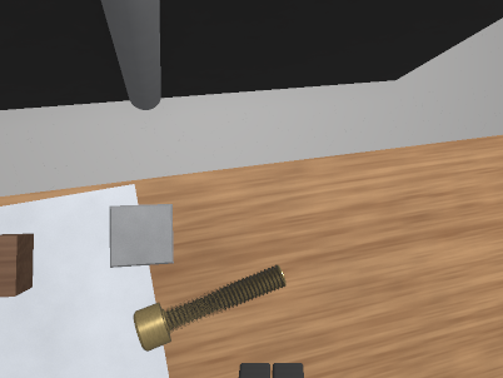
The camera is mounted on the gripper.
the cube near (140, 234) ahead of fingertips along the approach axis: 0.171 metres
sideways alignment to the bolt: Left: 0.082 metres
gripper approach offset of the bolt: 0.158 metres
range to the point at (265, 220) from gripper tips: 0.242 metres
